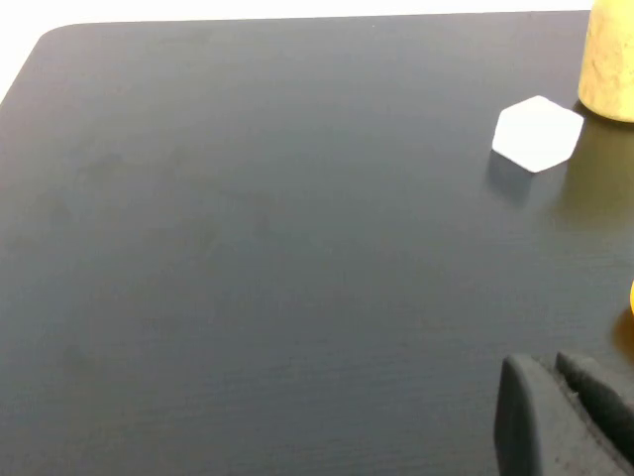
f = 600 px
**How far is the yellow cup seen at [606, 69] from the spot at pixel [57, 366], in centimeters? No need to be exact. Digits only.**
36

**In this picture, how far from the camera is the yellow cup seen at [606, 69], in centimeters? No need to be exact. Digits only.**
38

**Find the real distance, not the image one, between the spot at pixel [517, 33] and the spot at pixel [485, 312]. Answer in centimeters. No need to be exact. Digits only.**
35

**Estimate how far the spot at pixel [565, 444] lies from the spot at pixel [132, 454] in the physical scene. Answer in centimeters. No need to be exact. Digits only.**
16

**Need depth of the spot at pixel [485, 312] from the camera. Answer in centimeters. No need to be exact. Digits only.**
26

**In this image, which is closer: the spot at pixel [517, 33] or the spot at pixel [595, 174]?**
spot at pixel [595, 174]

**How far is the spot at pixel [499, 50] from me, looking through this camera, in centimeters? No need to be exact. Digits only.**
49

